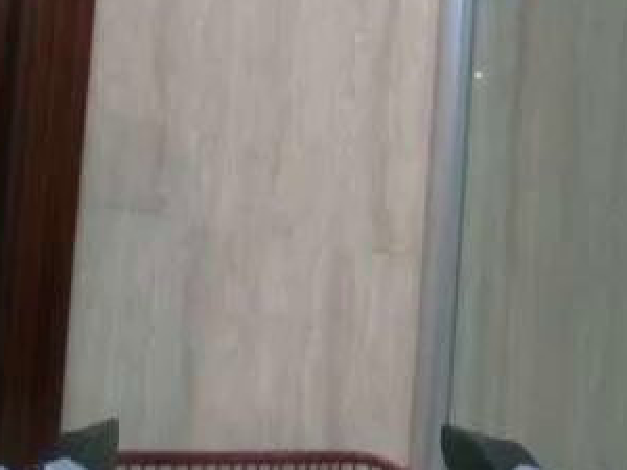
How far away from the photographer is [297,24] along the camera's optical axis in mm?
896

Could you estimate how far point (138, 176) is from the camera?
77.6 centimetres

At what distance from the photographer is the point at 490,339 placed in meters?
0.946

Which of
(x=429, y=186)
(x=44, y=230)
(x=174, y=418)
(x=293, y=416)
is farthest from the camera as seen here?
(x=429, y=186)

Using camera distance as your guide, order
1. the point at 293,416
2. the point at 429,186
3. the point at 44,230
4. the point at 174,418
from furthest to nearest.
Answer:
the point at 429,186 > the point at 293,416 > the point at 174,418 > the point at 44,230

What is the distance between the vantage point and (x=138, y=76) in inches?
30.56

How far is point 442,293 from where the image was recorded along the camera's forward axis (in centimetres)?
99.0

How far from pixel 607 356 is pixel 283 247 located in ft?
1.281

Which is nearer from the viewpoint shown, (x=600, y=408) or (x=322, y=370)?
(x=600, y=408)

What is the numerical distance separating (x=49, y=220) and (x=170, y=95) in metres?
0.187

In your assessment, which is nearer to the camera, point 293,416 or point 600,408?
point 600,408

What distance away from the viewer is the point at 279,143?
88.0cm

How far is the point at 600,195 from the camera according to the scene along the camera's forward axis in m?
0.827

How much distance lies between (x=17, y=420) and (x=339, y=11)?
568mm

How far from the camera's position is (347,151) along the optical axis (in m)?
0.940

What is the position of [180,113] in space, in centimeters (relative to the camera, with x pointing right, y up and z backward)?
(-16.1, 11.0, -80.4)

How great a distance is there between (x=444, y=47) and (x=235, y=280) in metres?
0.427

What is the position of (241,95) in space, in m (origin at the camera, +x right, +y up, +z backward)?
(-0.092, 0.133, -0.849)

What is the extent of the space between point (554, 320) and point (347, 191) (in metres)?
0.288

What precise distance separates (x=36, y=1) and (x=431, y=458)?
67.9cm

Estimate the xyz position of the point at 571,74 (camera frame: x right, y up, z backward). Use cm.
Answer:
(32.1, 15.2, -87.5)

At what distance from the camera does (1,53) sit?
0.780 meters

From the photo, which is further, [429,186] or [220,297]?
[429,186]
